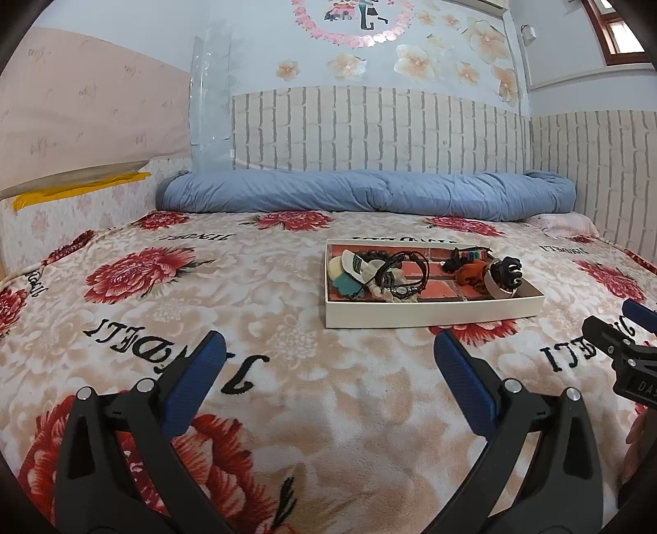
Q1. For this image, determine the depth of the surface at 184,127. Give it in cm. Leave out the unit.
A1. 109.6

Q2. For this image, determine the depth of the surface at 374,419. Give it in cm. Leave out the unit.
A2. 17.0

Q3. For this image, determine the depth of the surface at 346,126. Give it in cm. Leave out the unit.
A3. 121.3

